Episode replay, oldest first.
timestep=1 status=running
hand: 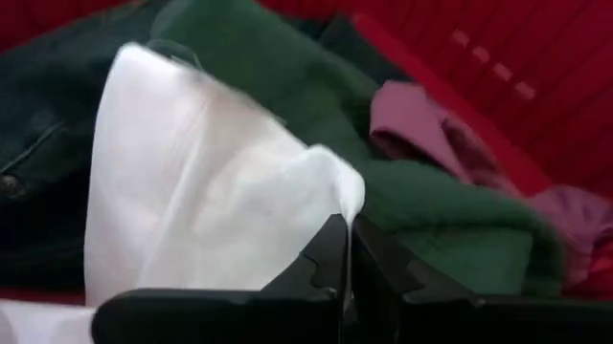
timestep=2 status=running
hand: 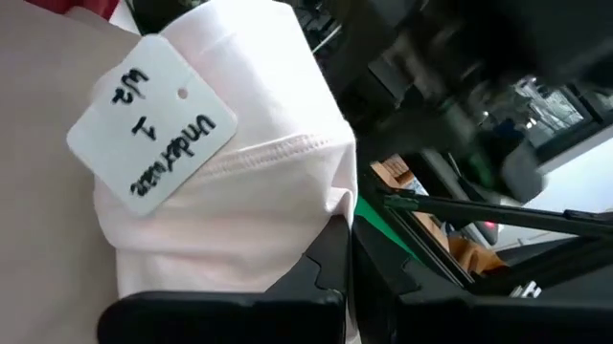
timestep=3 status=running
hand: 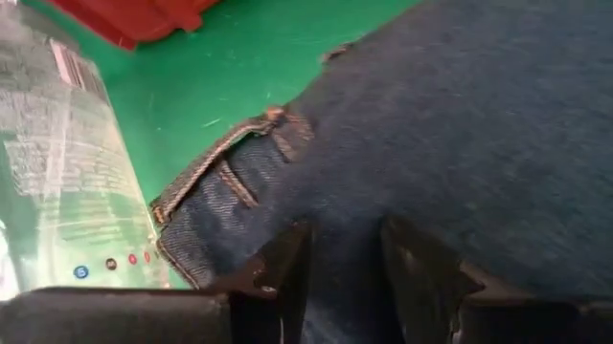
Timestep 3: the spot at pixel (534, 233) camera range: 10 centimetres.
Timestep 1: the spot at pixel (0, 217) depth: 17 centimetres.
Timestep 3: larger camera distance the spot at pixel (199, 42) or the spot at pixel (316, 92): The spot at pixel (199, 42).
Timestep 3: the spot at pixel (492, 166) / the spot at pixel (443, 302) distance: 7 centimetres.
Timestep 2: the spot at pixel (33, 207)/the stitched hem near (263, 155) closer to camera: The stitched hem near (263, 155).
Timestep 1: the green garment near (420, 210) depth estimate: 14 centimetres.
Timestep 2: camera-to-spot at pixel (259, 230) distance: 11 centimetres.
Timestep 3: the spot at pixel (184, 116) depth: 15 centimetres.
